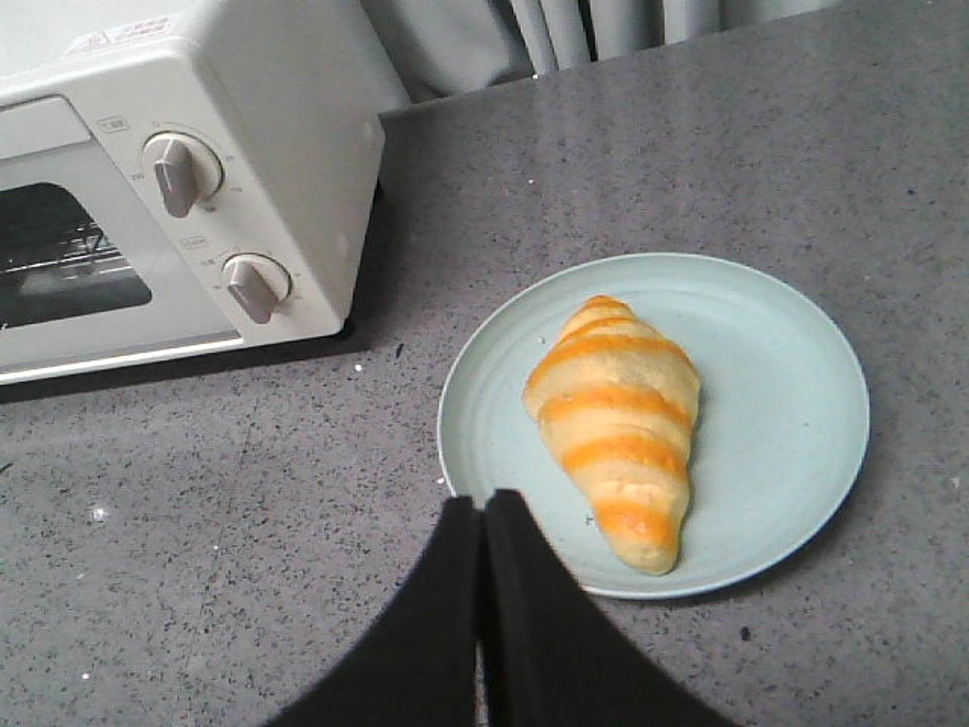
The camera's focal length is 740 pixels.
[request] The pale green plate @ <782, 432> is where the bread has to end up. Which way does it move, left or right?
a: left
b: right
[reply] b
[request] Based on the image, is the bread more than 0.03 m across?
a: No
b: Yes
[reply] b
